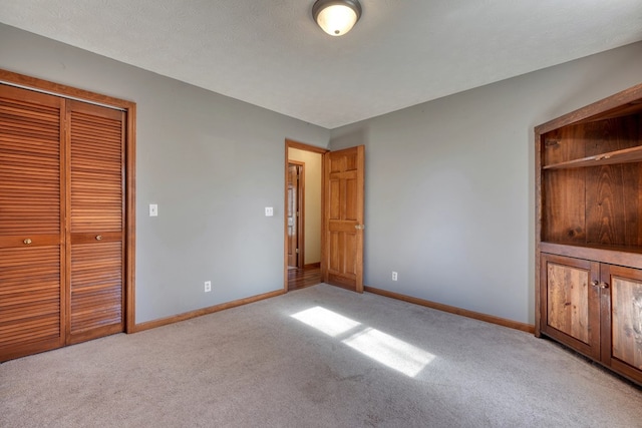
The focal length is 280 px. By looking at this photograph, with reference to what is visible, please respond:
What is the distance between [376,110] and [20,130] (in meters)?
3.42

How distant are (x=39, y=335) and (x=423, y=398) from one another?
2862mm

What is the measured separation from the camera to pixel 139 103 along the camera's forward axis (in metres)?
2.64

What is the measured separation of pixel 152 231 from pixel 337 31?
236 centimetres

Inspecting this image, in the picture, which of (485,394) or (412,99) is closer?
(485,394)

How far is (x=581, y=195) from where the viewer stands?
94.7 inches

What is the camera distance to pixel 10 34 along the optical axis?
6.72 ft

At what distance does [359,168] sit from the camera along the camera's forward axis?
12.9ft

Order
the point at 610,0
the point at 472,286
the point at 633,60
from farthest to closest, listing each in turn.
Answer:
the point at 472,286 → the point at 633,60 → the point at 610,0

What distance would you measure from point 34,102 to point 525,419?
3895 mm

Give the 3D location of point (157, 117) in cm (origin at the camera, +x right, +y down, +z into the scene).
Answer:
(-158, -93, 275)

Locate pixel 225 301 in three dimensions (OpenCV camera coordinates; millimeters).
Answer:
(-1100, 1002, 3270)

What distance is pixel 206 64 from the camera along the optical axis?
252 centimetres

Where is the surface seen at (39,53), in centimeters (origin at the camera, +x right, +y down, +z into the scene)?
(-214, -122, 216)

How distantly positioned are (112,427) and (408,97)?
366cm

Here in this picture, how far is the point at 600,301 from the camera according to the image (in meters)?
2.01

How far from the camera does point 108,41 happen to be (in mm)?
2203

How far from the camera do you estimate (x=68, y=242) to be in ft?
7.67

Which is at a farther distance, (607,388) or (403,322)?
(403,322)

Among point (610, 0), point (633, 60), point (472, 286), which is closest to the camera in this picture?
point (610, 0)

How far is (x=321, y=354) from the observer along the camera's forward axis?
2242mm

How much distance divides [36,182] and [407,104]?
3654 mm

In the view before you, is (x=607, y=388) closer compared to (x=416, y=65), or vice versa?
(x=607, y=388)
